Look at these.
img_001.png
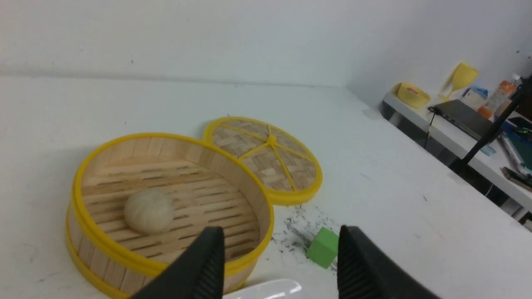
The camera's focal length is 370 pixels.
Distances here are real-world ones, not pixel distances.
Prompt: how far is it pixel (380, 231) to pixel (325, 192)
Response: They're about 10.9 cm apart.

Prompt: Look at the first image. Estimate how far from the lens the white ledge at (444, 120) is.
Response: About 128.2 cm from the camera.

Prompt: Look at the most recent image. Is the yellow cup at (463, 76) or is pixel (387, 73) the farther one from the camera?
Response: That would be the yellow cup at (463, 76).

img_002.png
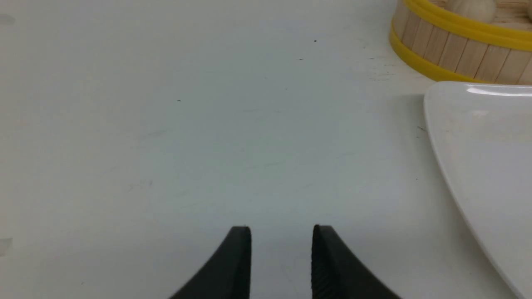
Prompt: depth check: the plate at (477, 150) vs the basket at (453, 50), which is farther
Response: Looks like the basket.

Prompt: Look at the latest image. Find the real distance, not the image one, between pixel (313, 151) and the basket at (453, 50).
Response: Looks like 18.0 cm.

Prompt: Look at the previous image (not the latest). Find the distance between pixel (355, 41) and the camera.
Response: Looks like 102.6 cm.

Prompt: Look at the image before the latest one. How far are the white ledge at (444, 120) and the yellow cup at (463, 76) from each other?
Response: Close to 31.2 cm.

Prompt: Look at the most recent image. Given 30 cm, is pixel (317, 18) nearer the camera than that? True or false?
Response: False

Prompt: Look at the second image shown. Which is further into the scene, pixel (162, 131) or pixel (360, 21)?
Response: Pixel (360, 21) is further.

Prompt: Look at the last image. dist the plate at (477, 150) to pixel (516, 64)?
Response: That's roughly 11.1 cm.

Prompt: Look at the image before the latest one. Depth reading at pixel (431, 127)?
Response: That's 120.7 cm.

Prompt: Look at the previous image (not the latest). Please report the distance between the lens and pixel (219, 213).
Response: 47.0 cm.

